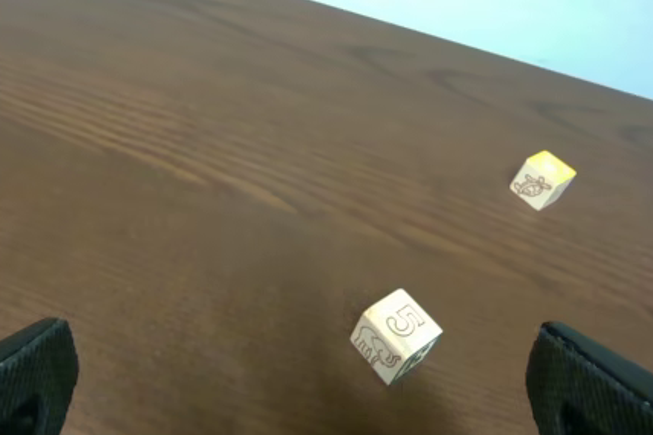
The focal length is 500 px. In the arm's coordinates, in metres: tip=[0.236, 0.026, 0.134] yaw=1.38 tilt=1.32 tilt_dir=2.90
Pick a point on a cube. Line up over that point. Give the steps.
Cube: pixel (394, 338)
Spot straight below the gripper: below the picture
Error right in the picture ≈ 0.072 m
Error up in the picture ≈ 0.077 m
Picture right, in the arm's axes = (cos(yaw), sin(yaw)) = (cos(1.38), sin(1.38)) = (0.190, 0.982)
Picture up, in the arm's axes = (-sin(yaw), cos(yaw)) = (-0.982, 0.190)
Move = error right × picture right + error up × picture up = 0.072 × (0.190, 0.982) + 0.077 × (-0.982, 0.190) = (-0.062, 0.085) m
New position = tip + move = (0.236, 0.026) + (-0.062, 0.085) = (0.174, 0.111) m
Length of the move = √((-0.062)² + 0.085²) = 0.105 m
Lined up to begin with (within 0.02 m)? 0.105 ≥ 0.02, so no
